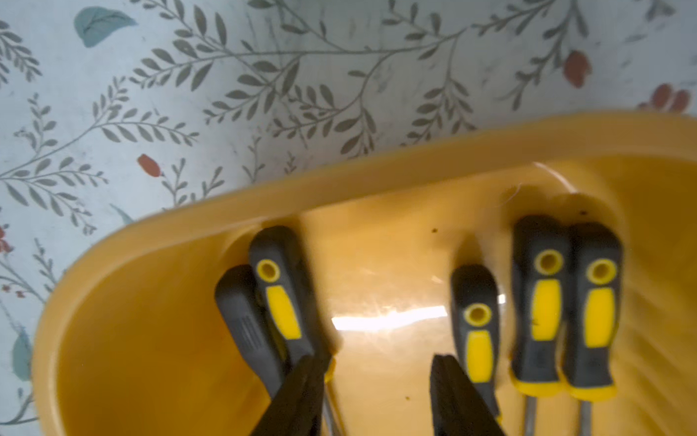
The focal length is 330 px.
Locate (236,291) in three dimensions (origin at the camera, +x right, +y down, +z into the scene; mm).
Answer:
(-39, 23, 124)

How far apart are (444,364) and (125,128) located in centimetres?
13.8

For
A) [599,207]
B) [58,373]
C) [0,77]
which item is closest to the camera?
[58,373]

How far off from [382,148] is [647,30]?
8.9 centimetres

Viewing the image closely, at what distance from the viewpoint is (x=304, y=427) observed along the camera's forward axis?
8.2 centimetres

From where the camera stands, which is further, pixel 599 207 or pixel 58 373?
pixel 599 207

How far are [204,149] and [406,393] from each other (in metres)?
0.124

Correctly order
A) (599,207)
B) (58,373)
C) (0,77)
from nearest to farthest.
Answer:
(58,373) → (599,207) → (0,77)

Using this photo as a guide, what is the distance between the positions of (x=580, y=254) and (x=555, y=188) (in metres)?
0.021

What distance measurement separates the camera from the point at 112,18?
12.1 centimetres

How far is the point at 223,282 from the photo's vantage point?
12.6cm

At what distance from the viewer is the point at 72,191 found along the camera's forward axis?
15.0 centimetres

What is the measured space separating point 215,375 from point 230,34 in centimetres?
11.2

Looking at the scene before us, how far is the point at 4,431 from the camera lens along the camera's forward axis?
0.211 meters

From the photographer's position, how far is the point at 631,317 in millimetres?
111

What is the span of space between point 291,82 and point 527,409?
0.151m

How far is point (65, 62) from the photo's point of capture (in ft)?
0.428

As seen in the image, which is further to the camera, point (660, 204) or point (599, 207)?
point (599, 207)

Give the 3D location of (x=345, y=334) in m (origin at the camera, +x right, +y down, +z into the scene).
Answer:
(-0.001, 0.044, 0.143)

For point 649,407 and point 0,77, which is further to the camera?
point 0,77

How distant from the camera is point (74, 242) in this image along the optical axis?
15.8cm

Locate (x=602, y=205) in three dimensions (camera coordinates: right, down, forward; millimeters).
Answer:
(85, -4, 103)

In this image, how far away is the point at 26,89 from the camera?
5.41 inches
